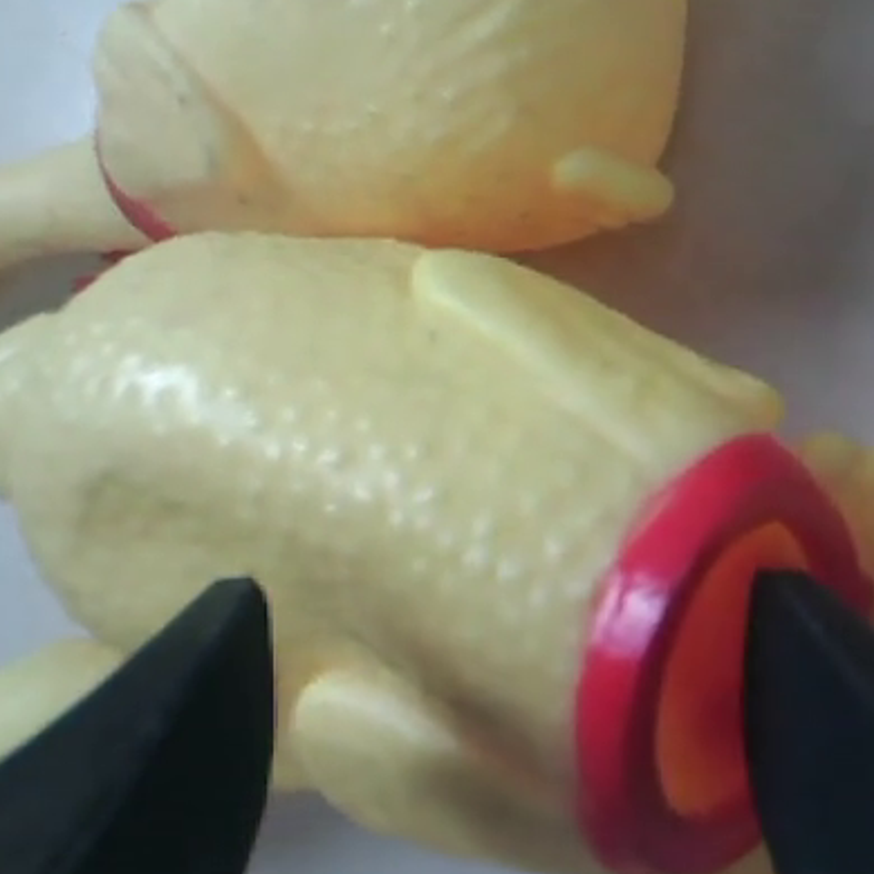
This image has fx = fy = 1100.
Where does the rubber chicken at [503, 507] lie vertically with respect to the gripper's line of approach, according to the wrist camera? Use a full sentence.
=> Relative to where the jaws point in the wrist view, the rubber chicken at [503, 507] is 1.2 cm up.
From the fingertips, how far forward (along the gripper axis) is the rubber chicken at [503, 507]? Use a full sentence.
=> The forward distance from the fingertips along the approach axis to the rubber chicken at [503, 507] is 1.0 cm.
